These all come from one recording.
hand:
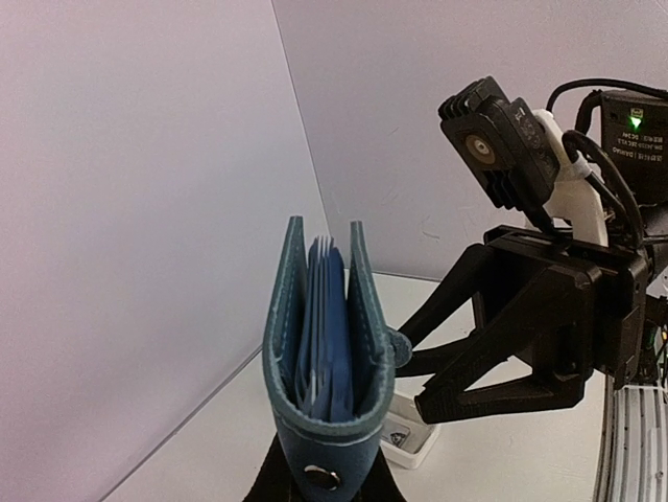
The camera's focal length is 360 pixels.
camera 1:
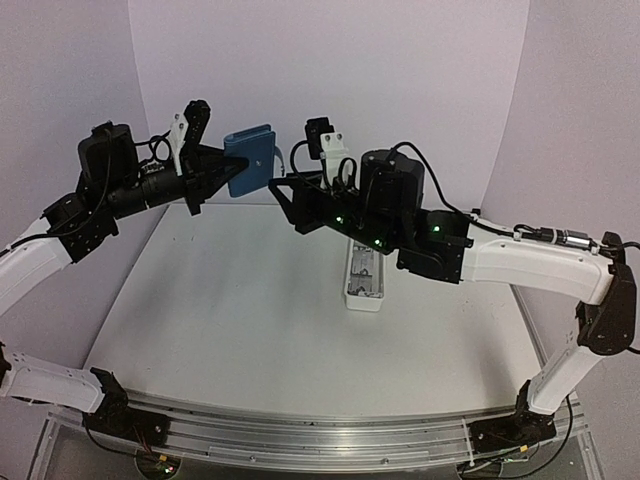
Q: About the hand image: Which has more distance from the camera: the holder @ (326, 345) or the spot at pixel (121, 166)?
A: The spot at pixel (121, 166).
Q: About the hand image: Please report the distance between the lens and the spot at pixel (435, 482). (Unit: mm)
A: Roughly 422 millimetres.
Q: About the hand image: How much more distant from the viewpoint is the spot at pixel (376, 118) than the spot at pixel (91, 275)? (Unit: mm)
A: Roughly 289 millimetres.
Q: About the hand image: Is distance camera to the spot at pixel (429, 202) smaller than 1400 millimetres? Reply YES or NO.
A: YES.
